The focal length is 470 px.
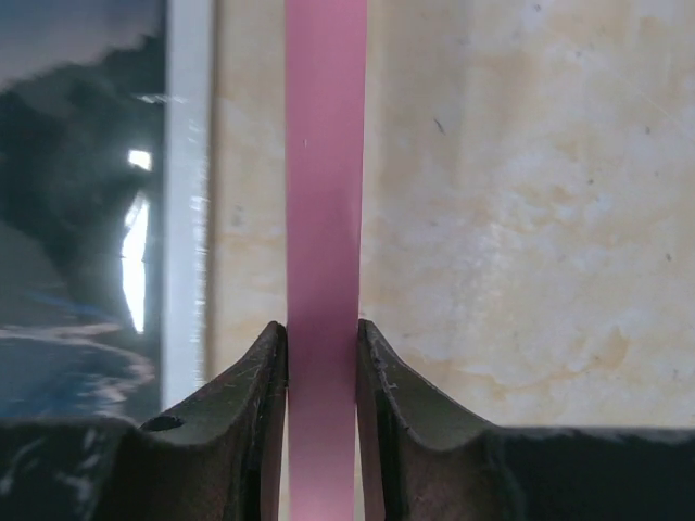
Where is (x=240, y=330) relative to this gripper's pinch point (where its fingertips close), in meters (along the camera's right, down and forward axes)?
(-0.041, 0.010, 0.061)

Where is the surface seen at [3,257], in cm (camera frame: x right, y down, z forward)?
(-15.0, -0.1, 19.9)

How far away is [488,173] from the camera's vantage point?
0.636 ft

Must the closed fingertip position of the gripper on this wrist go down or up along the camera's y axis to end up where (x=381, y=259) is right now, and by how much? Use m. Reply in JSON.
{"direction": "up", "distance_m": 0.022}

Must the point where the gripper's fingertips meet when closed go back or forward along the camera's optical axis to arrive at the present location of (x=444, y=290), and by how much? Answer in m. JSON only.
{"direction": "forward", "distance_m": 0.056}

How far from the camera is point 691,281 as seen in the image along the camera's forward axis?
0.665 ft

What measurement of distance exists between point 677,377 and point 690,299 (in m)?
0.037

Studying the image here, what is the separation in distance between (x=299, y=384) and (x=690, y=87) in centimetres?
18.8

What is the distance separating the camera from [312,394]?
13.6 cm

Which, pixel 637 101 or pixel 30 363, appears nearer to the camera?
pixel 637 101

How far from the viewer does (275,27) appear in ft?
0.598

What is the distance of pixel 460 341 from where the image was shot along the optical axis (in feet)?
0.688

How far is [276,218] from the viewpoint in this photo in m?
0.199

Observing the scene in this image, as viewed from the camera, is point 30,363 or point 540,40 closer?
point 540,40

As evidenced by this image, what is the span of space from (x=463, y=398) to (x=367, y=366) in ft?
0.405

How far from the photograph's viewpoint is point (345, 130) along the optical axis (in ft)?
0.393

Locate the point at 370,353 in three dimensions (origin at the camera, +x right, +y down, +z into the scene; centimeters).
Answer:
(0.5, 2.2, 11.2)

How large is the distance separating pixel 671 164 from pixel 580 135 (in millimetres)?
40

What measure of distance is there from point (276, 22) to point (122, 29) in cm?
6.0

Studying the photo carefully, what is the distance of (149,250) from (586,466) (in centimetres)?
19.7

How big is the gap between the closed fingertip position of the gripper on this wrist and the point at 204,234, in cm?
7.9

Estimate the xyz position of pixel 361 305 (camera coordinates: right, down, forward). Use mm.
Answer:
(6, 20, 207)

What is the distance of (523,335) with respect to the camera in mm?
209

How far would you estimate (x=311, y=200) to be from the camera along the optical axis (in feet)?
0.405
